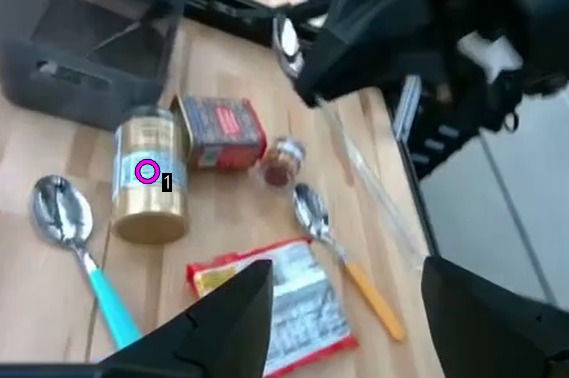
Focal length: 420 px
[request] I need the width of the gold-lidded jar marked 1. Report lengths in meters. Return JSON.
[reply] {"value_m": 0.056}
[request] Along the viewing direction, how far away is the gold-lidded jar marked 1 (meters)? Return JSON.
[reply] {"value_m": 0.324}
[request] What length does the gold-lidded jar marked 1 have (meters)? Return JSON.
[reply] {"value_m": 0.115}
